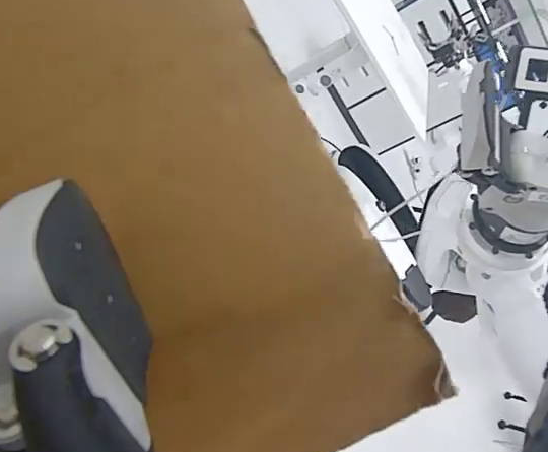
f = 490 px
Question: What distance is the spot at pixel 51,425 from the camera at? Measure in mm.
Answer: roughly 75mm

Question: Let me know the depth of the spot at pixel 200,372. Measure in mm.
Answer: roughly 141mm

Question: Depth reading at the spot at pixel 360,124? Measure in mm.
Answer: roughly 2994mm

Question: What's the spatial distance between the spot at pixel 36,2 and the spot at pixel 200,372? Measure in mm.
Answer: roughly 107mm

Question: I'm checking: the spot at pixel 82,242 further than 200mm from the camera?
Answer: no

